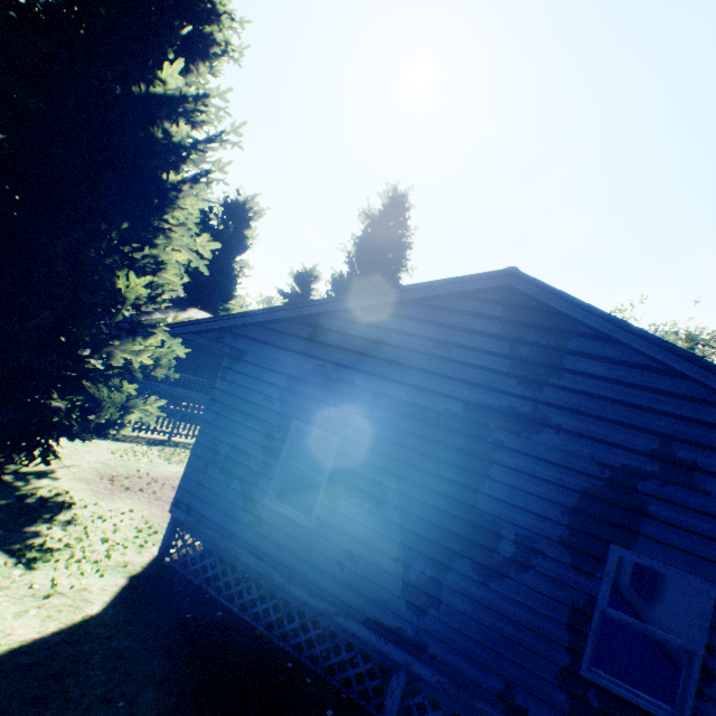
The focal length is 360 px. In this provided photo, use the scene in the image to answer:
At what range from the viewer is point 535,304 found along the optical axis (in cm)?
548

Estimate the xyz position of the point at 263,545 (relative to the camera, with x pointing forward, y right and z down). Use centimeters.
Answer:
(630, -166, 330)

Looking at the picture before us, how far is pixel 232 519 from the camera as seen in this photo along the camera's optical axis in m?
6.65

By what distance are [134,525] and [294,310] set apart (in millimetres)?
6149

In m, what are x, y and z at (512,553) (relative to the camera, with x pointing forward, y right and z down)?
(4.89, 2.12, 2.66)

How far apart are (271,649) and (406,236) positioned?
33750 mm

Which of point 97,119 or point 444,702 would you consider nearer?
point 444,702

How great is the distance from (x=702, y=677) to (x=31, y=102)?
1289cm

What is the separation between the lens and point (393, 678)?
5.09 meters

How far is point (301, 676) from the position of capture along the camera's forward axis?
5.40 meters

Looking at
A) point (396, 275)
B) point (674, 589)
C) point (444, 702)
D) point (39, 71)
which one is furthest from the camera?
point (396, 275)

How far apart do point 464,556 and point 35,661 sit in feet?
18.2

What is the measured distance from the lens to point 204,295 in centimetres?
3509

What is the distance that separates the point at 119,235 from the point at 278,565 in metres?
6.89

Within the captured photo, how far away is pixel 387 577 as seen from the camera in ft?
17.8

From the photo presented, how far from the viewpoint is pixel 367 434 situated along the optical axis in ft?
19.8

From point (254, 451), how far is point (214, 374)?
773 inches

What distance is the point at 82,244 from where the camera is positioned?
7.42 metres

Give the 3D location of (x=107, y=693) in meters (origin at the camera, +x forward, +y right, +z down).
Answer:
(4.26, -2.97, 3.99)

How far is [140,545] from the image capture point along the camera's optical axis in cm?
727

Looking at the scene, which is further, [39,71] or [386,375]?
[39,71]

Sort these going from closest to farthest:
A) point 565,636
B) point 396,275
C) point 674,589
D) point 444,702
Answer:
point 565,636, point 444,702, point 674,589, point 396,275

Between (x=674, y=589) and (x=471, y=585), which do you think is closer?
(x=471, y=585)
